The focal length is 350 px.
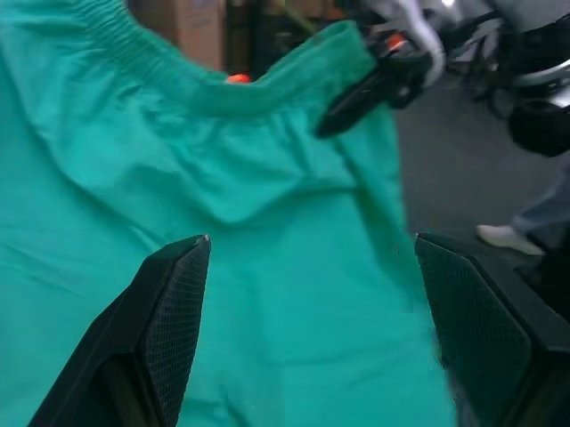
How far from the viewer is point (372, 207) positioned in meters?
0.304

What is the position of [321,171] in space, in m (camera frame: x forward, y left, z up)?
(0.283, -0.027, 0.036)

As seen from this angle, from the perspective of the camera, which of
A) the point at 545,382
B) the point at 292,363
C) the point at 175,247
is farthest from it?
the point at 292,363

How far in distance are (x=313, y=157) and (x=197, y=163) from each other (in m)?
0.090

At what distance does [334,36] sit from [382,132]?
0.085 metres

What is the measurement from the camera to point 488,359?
7.0cm

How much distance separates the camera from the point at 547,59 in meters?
0.293

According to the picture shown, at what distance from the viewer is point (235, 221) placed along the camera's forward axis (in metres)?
0.272

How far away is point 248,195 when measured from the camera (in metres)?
0.276

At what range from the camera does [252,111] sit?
28.1cm

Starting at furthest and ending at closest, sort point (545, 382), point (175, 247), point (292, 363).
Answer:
point (292, 363)
point (175, 247)
point (545, 382)

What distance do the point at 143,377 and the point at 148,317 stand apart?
0.034 feet

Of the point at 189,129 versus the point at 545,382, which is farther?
the point at 189,129

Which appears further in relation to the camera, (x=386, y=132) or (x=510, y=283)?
(x=386, y=132)

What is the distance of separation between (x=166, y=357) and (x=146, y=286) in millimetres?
15

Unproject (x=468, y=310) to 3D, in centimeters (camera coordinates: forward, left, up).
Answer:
(7.7, -4.0, -2.1)

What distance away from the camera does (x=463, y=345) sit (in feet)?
0.261

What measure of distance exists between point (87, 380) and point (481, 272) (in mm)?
77

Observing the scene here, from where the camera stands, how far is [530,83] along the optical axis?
0.310m

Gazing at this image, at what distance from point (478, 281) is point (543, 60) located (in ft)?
1.040

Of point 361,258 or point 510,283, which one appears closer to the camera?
point 510,283

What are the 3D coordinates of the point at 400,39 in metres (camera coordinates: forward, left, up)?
(0.272, -0.087, 0.137)

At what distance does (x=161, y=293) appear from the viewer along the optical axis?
7.0 centimetres
